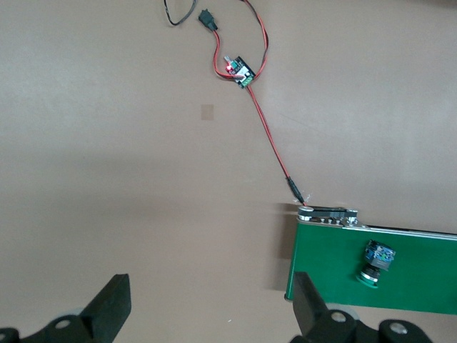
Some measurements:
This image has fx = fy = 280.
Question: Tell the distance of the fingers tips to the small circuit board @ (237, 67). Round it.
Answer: 43 cm

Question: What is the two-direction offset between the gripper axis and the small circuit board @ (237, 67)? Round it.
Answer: right: 2 cm, then up: 23 cm

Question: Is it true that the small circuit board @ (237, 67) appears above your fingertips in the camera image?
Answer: yes

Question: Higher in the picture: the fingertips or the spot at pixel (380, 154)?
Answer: the spot at pixel (380, 154)

